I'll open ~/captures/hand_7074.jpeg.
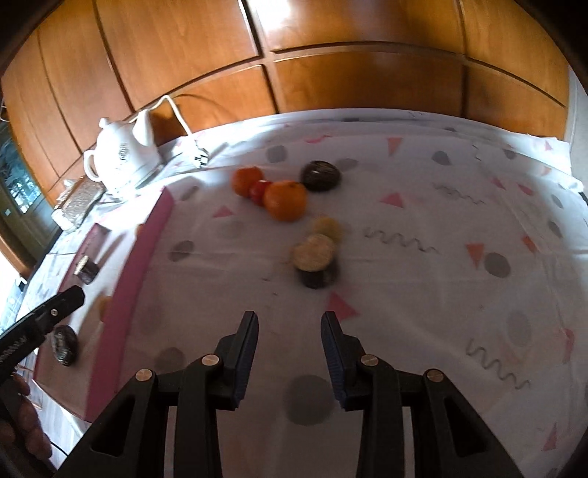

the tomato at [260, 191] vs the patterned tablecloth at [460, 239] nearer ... The patterned tablecloth
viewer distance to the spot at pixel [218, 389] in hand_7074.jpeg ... 2.6 inches
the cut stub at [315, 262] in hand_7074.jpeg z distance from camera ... 5.9 inches
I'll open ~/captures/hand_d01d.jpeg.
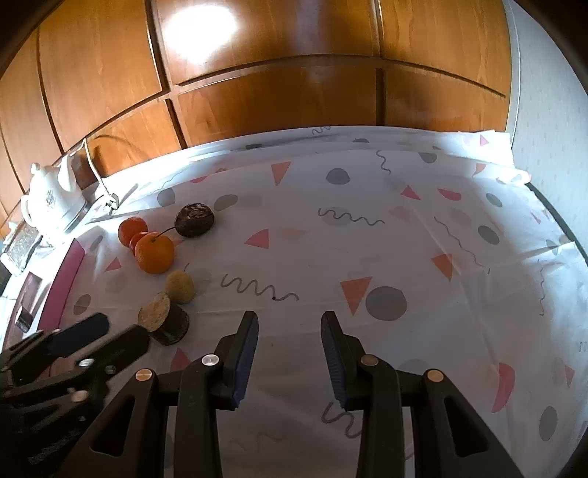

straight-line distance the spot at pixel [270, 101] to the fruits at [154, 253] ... 12.6 inches
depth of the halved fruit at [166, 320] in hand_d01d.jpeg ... 5.2 inches
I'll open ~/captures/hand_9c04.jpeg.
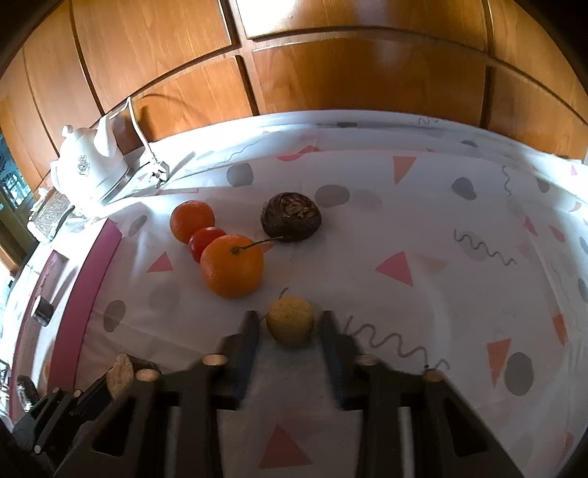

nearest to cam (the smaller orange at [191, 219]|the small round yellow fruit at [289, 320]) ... The small round yellow fruit
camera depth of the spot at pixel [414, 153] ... 6.9 inches
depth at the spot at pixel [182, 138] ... 13.0 inches
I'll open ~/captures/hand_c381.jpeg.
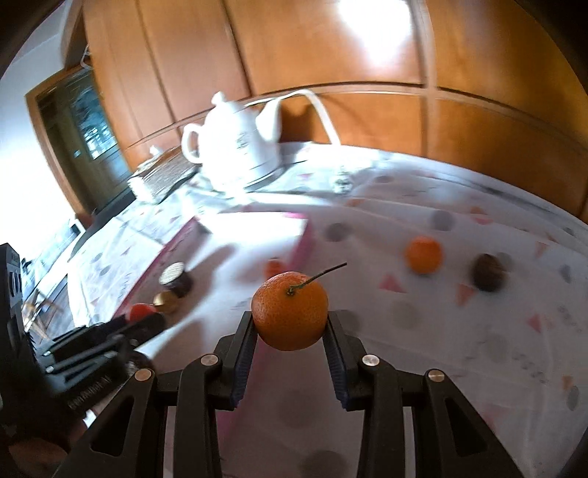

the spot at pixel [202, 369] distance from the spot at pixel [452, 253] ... 10.1 inches
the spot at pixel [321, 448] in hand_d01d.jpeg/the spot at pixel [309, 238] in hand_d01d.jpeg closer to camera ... The spot at pixel [321, 448] in hand_d01d.jpeg
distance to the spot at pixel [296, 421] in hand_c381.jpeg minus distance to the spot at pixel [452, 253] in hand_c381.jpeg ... -2.9 inches
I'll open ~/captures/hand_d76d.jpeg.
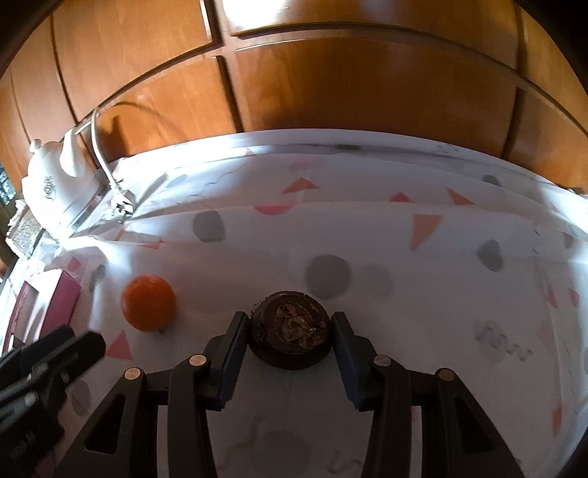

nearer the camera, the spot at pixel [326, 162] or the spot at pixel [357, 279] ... The spot at pixel [357, 279]
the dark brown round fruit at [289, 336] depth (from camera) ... 4.0 inches
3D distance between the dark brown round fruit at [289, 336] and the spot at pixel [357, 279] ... 2.3 inches
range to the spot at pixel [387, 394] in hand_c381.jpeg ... 2.3 inches
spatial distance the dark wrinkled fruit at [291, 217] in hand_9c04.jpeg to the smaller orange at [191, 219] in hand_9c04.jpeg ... 3.1 inches
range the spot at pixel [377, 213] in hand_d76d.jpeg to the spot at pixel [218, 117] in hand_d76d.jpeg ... 9.9 inches
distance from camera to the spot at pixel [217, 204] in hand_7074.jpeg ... 10.2 inches
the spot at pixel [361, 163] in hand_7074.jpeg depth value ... 9.9 inches
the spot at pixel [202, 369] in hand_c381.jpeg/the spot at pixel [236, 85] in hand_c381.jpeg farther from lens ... The spot at pixel [236, 85] in hand_c381.jpeg
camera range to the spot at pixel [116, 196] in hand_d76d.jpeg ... 8.4 inches
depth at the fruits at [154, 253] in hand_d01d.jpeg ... 7.1 inches
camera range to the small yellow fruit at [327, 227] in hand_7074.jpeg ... 6.9 inches
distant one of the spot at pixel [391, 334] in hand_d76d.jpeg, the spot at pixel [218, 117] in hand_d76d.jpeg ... The spot at pixel [218, 117] in hand_d76d.jpeg
